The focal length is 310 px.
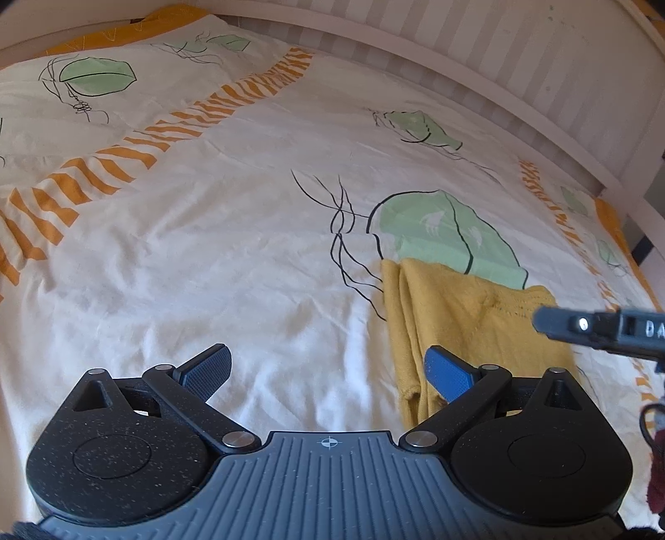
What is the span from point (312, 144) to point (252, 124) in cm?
10.2

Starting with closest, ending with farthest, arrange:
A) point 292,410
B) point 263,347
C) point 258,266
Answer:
point 292,410 → point 263,347 → point 258,266

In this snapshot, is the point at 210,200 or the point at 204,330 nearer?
the point at 204,330

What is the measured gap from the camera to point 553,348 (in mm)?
270

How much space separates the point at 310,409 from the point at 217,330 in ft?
0.257

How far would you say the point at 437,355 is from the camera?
12.2cm

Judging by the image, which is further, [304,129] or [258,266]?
[304,129]

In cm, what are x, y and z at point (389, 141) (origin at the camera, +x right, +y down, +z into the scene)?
(12.3, -27.3, 57.4)

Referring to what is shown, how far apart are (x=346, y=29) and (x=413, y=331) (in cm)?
100.4

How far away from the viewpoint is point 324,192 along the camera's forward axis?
363 millimetres

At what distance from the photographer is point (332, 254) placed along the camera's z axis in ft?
0.942

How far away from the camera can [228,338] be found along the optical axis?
191 millimetres

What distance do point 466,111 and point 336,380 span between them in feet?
3.476

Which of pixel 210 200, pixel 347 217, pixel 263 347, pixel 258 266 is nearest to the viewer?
pixel 263 347

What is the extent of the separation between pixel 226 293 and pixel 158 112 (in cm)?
38.7

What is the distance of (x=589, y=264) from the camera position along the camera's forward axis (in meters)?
0.531

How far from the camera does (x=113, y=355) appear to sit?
0.152 m

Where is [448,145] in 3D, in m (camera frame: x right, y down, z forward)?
(0.303, -0.332, 0.691)

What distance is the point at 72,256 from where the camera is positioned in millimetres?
182

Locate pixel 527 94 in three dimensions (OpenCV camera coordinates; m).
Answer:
(0.720, -0.662, 0.802)

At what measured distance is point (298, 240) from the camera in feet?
0.926

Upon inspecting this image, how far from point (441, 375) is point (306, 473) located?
0.273 ft

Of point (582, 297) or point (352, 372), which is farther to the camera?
point (582, 297)
